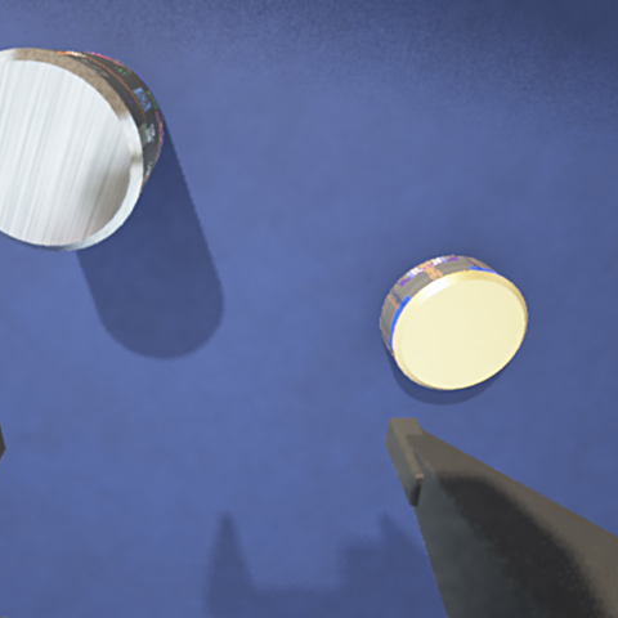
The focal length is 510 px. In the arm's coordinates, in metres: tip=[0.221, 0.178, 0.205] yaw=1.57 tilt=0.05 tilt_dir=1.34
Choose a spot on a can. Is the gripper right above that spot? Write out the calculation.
Can: at (50, 144)
Going straight down, the gripper lands at: (201, 214)
Error right in the image ≈ -0.052 m
Error up in the image ≈ 0.057 m
Image right, in the arm's axes = (cos(yaw), sin(yaw)) = (cos(1.57), sin(1.57)) = (0.001, 1.000)
Image up, in the arm's axes = (-sin(yaw), cos(yaw)) = (-1.000, 0.001)
Move = error right × image right + error up × image up = -0.052 × (0.001, 1.000) + 0.057 × (-1.000, 0.001) = (-0.057, -0.052) m
New position = tip + move = (0.221, 0.178) + (-0.057, -0.052) = (0.164, 0.126) m
Length of the move = √((-0.057)² + (-0.052)²) = 0.077 m
Lined up (within 0.02 m)? 0.077 ≥ 0.02, so no
